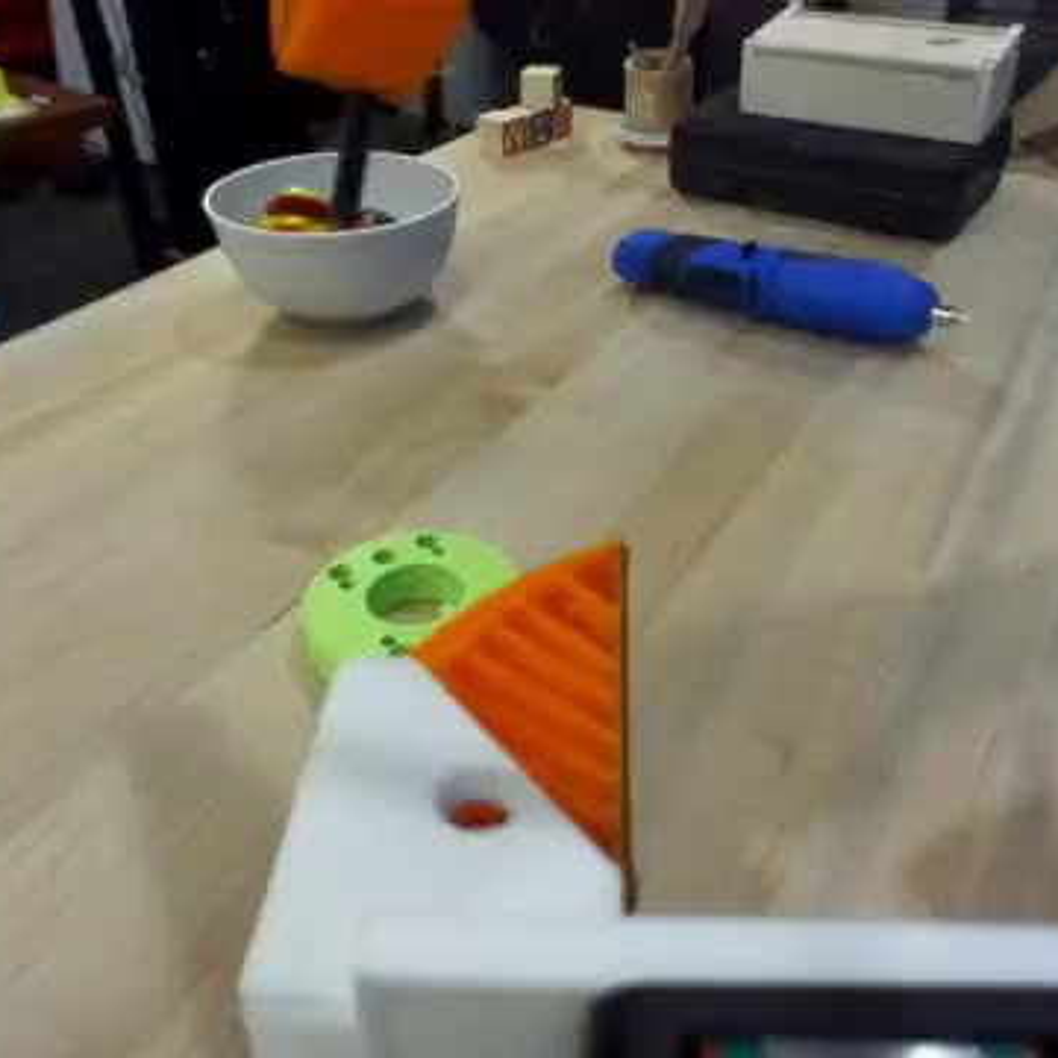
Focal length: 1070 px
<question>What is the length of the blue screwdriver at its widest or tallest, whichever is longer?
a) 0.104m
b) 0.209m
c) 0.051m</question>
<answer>b)</answer>
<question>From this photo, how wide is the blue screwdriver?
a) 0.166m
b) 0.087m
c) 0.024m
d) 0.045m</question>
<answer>d)</answer>
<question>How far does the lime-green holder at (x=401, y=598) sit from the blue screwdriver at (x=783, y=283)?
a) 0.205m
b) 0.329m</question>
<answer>b)</answer>
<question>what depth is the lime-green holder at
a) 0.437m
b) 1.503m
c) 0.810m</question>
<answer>a)</answer>
